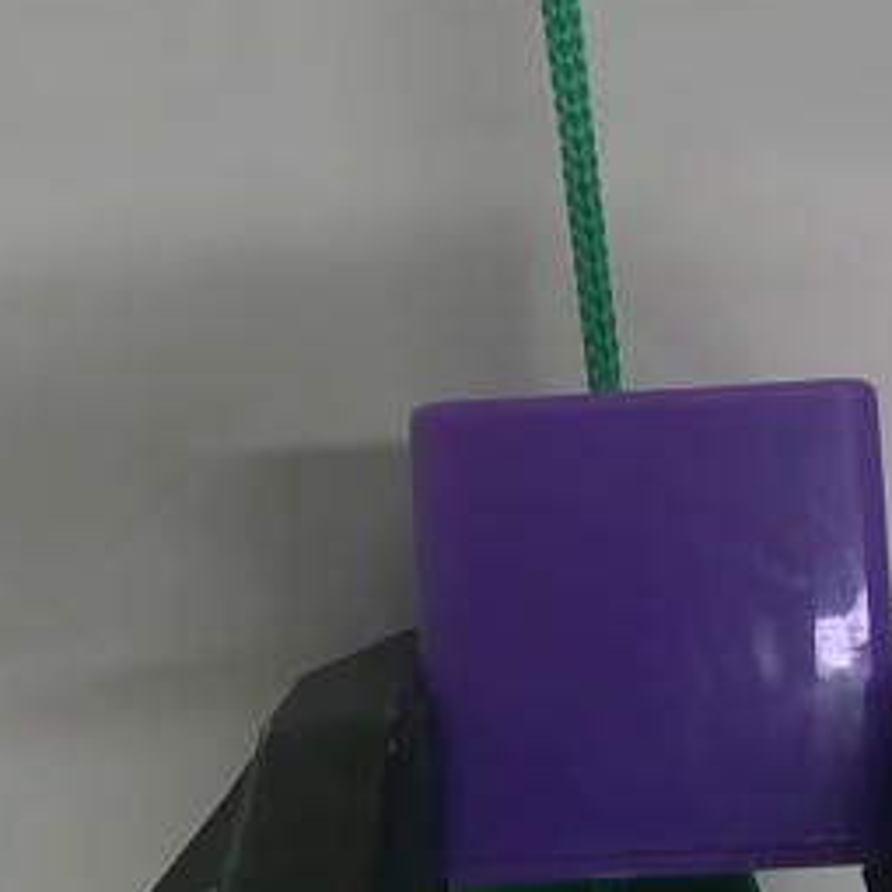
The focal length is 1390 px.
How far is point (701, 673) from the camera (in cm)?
8.3
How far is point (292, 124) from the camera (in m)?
0.109
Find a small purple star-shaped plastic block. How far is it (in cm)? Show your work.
Location: (652, 568)
Opposite edges: (642, 392), (670, 874)
Apparent size = sqrt((670 - 642)^2 + (874 - 392)^2) = 483 px
Actual size: about 2.9 cm
Distance = focal length * actual size / apparent size = 1390 * 2.9 / 483 = 8.3 cm
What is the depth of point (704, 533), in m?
0.084
